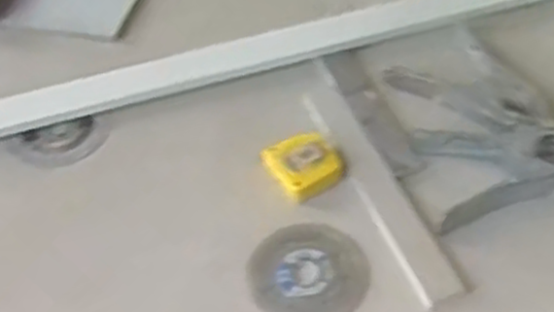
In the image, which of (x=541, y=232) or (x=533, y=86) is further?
(x=533, y=86)

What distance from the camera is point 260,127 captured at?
71.0cm

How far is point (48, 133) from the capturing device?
2.453 ft

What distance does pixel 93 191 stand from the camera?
0.711 meters

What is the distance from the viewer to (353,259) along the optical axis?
0.623 meters

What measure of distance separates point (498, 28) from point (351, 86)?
169mm

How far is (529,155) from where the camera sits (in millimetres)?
656

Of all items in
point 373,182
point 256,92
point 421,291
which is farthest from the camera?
point 256,92

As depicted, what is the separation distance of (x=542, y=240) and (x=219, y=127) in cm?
30.5

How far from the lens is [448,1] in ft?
2.608

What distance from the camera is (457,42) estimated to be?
765 millimetres

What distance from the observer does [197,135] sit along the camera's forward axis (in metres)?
0.722

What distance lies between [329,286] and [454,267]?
0.100 metres

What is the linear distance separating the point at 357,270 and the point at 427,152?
0.443 ft

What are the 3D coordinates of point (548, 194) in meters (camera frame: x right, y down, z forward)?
(0.227, 0.033, 0.636)

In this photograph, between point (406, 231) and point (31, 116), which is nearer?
point (406, 231)

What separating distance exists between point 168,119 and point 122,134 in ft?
0.151

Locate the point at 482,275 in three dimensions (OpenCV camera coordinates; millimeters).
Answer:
(162, 94, 601)

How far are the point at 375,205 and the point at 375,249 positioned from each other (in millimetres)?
44

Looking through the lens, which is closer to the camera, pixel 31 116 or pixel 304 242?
pixel 304 242

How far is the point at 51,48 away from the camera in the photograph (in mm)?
795

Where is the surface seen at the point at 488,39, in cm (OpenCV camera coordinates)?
(21.2, -11.7, 76.4)

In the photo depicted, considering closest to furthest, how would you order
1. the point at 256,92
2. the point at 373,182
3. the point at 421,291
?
the point at 421,291, the point at 373,182, the point at 256,92
